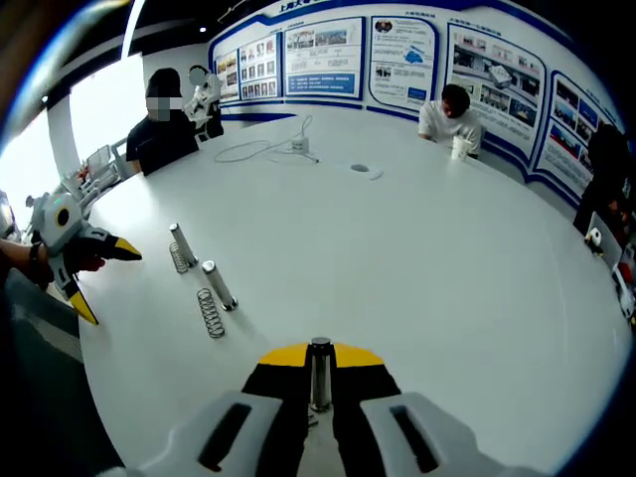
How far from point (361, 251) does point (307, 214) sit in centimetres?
10.0

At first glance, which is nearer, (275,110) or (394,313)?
(394,313)

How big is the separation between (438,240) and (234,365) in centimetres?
28.4

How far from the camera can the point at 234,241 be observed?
251mm

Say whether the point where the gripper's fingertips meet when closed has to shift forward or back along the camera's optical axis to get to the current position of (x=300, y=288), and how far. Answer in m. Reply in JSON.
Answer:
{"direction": "forward", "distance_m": 0.078}

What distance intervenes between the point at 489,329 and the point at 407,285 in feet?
0.368

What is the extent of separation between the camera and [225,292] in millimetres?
167

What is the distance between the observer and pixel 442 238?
265 mm

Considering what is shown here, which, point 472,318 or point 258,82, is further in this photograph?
point 258,82

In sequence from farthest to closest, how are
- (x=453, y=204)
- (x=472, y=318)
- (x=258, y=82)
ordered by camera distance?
(x=258, y=82) > (x=453, y=204) > (x=472, y=318)

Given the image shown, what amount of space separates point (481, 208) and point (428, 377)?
0.372 meters

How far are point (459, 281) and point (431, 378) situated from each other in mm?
124

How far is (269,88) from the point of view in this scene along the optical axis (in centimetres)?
240.1

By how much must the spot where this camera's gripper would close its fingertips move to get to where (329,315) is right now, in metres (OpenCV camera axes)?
(0.003, 0.002, 0.056)

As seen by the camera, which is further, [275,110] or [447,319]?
[275,110]

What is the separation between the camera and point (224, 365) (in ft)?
0.462

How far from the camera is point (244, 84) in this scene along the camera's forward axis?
8.524ft

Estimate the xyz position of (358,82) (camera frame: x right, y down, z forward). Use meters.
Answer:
(0.383, -1.706, 1.693)

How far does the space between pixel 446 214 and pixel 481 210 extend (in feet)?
0.385

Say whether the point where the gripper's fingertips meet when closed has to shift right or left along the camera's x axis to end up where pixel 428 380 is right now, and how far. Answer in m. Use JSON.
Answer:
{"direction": "right", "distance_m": 0.086}

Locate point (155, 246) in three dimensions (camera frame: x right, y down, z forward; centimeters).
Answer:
(-24.8, 0.3, 24.1)

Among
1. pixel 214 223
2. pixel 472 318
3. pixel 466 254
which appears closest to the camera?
pixel 472 318

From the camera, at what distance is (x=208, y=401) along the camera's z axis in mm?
114

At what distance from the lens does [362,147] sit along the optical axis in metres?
0.552

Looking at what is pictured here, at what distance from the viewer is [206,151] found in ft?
1.880

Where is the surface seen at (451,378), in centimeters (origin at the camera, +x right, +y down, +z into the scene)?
(11.4, 11.6, 12.9)

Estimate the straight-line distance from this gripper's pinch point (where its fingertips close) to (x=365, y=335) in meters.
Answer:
0.057
